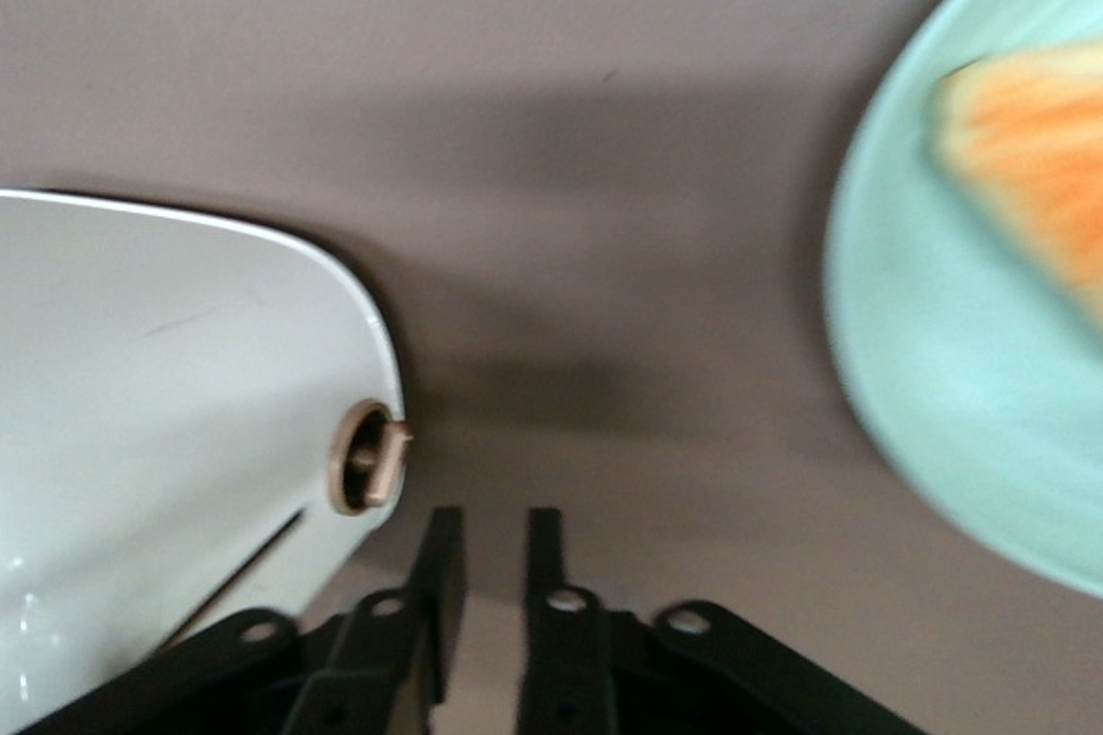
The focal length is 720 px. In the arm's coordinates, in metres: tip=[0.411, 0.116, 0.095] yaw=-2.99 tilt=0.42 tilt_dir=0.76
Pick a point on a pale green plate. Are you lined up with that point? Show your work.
Pale green plate: pixel (997, 402)
Spot straight below the gripper: (502, 549)
Error right in the image ~ 0.111 m
Error up in the image ~ 0.003 m
Image right, in the arm's axes = (cos(yaw), sin(yaw)) = (cos(-2.99), sin(-2.99)) = (-0.989, -0.151)
Image up, in the arm's axes = (-sin(yaw), cos(yaw)) = (0.151, -0.989)
Move = error right * image right + error up * image up = 0.111 * (-0.989, -0.151) + 0.003 * (0.151, -0.989) = (-0.109, -0.020) m
Target = tip + move = (0.411, 0.116) + (-0.109, -0.020) = (0.302, 0.096) m
Distance to move = sqrt((-0.109)**2 + (-0.020)**2) = 0.111 m
Lined up (within 0.02 m)? 0.111 >= 0.02, so no
